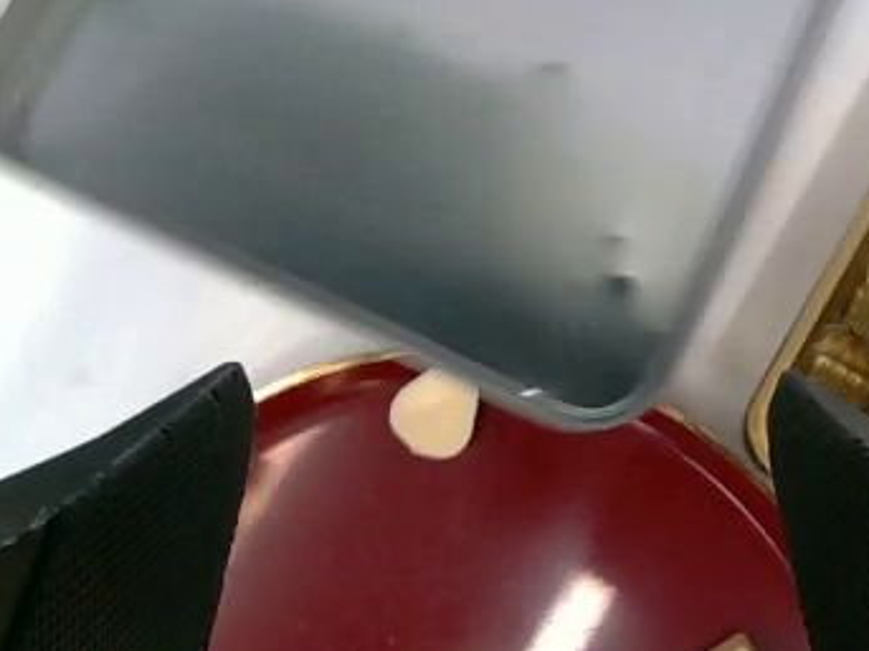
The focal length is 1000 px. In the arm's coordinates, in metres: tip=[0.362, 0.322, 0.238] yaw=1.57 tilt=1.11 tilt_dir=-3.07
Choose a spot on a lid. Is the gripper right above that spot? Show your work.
Lid: at (457, 79)
Where the gripper would land: (562, 434)
Error right in the image ≈ -0.027 m
Error up in the image ≈ 0.089 m
Image right, in the arm's axes = (cos(yaw), sin(yaw)) = (cos(1.57), sin(1.57)) = (0.001, 1.000)
Image up, in the arm's axes = (-sin(yaw), cos(yaw)) = (-1.000, 0.001)
Move = error right * image right + error up * image up = -0.027 * (0.001, 1.000) + 0.089 * (-1.000, 0.001) = (-0.089, -0.027) m
New position = tip + move = (0.362, 0.322) + (-0.089, -0.027) = (0.273, 0.295) m
Length of the move = sqrt((-0.089)^2 + (-0.027)^2) = 0.093 m
Lined up (within 0.02 m)? 0.093 >= 0.02, so no
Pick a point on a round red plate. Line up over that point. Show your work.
Round red plate: at (548, 571)
Where the gripper would land: (562, 434)
Error right in the image ≈ -0.023 m
Error up in the image ≈ -0.038 m
Image right, in the arm's axes = (cos(yaw), sin(yaw)) = (cos(1.57), sin(1.57)) = (0.001, 1.000)
Image up, in the arm's axes = (-sin(yaw), cos(yaw)) = (-1.000, 0.001)
Move = error right * image right + error up * image up = -0.023 * (0.001, 1.000) + (-0.038) * (-1.000, 0.001) = (0.038, -0.023) m
New position = tip + move = (0.362, 0.322) + (0.038, -0.023) = (0.400, 0.299) m
Length of the move = sqrt(0.038^2 + (-0.023)^2) = 0.044 m
Lined up before the move (within 0.02 m)? 0.044 >= 0.02, so no
